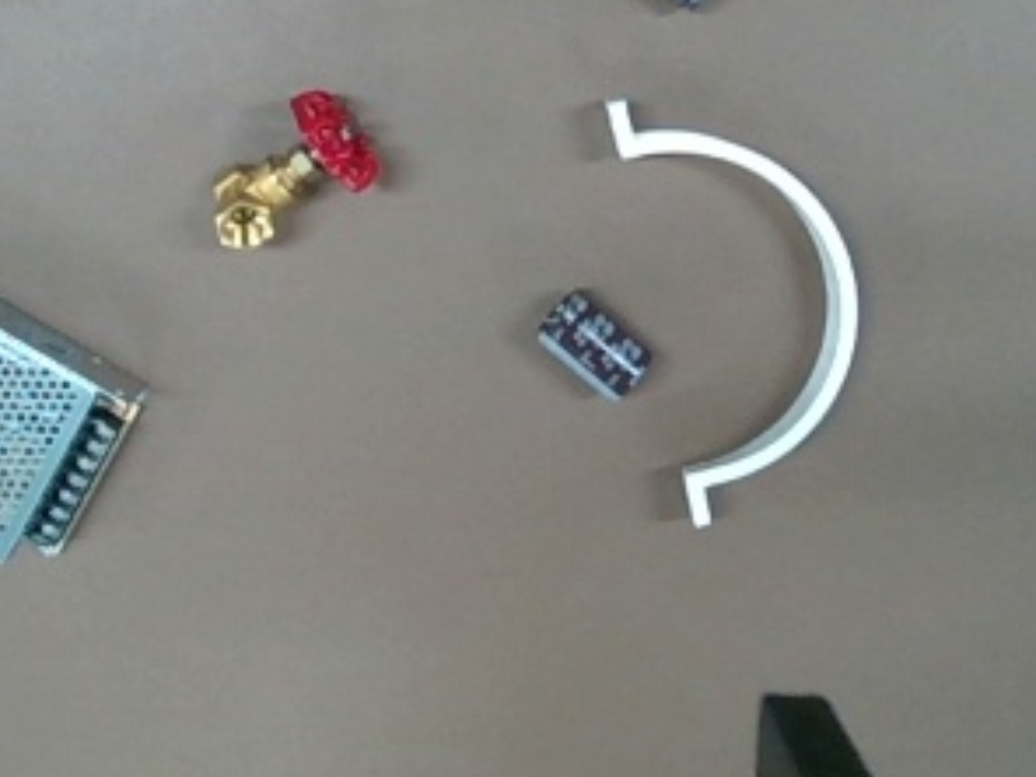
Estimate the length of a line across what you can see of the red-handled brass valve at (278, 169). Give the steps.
Real span ≈ 7.2 cm
Opposite edges: (218, 203), (356, 127)
Span in pixels = √((356 − 218)² + (203 − 127)²) = 158 px
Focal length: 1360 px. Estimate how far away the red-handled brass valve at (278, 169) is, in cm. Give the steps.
Distance from the camera = focal length × real span / span in pixels = 1360 × 7.2 / 158 = 62.0 cm
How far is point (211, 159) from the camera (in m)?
0.631
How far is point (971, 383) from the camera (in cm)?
63.1
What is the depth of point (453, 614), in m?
0.656
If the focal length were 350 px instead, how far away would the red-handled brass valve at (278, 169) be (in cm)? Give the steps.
Distance from the camera = focal length × real span / span in pixels = 350 × 7.2 / 158 = 15.9 cm
